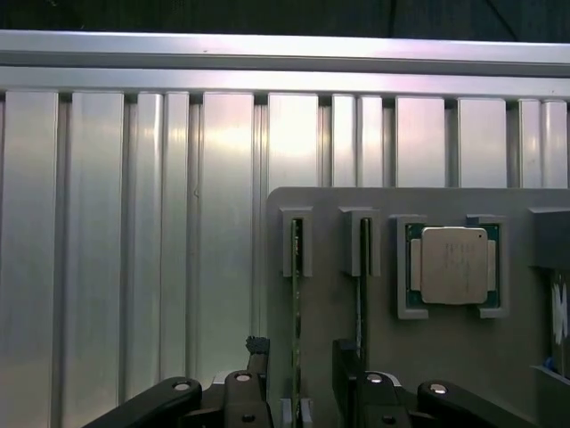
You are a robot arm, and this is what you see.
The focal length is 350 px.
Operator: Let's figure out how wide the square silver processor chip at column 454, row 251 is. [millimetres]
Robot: Around 37 mm across.
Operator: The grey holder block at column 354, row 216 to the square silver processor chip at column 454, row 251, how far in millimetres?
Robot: It's about 62 mm.
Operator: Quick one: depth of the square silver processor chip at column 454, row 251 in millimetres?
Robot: Looks like 195 mm.
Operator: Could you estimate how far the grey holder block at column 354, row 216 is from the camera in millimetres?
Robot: Looks like 186 mm.
